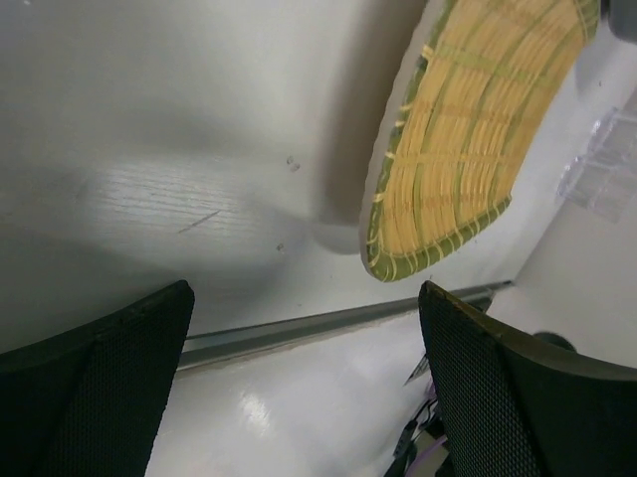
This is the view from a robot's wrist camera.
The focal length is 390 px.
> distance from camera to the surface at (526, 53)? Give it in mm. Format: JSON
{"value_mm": 220}
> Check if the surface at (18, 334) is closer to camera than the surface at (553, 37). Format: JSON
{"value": true}
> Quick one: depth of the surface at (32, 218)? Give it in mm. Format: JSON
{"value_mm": 97}
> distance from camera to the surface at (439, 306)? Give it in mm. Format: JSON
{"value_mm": 120}
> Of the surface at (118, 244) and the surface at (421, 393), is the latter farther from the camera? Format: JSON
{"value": true}
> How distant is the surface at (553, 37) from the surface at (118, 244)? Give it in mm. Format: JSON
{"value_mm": 251}
